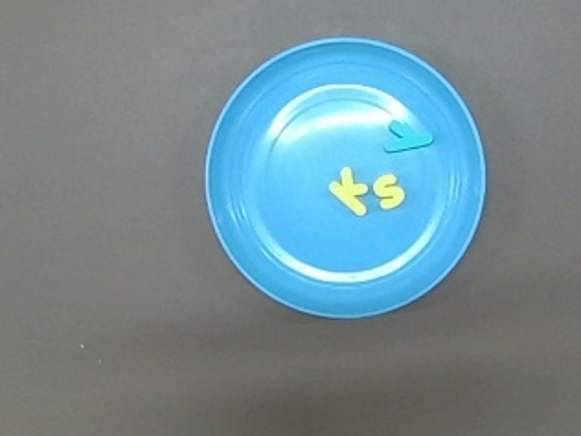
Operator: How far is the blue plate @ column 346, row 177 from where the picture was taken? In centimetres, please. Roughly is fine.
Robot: 52 centimetres
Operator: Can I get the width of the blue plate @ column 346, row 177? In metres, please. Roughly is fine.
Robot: 0.20 metres
